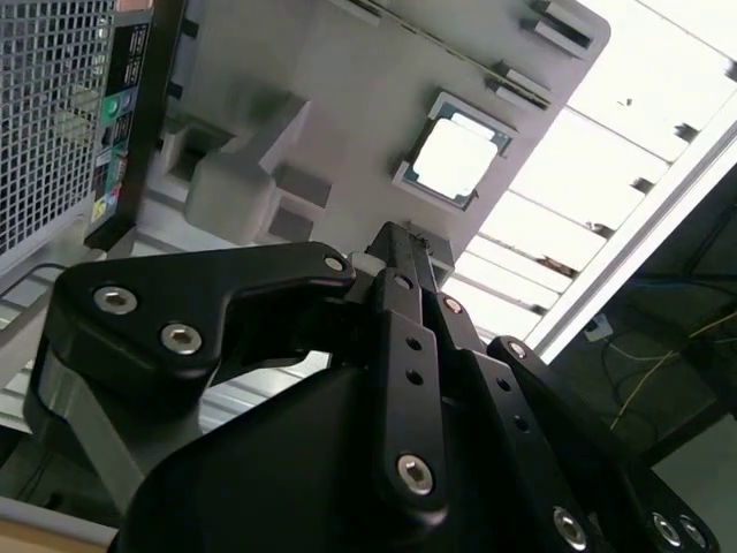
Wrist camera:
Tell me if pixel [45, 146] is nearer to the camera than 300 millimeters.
Yes
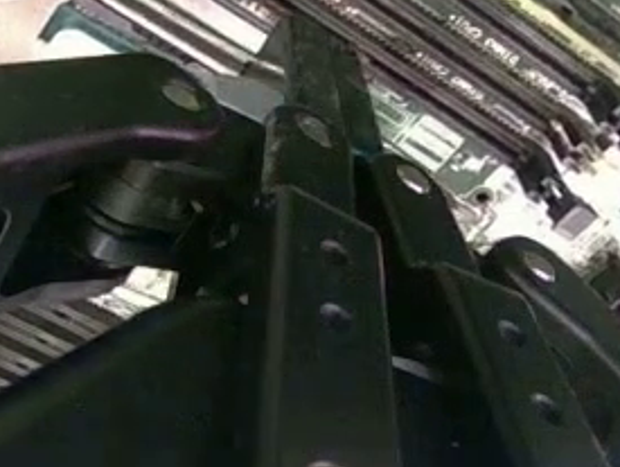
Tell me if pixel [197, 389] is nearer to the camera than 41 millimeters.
No
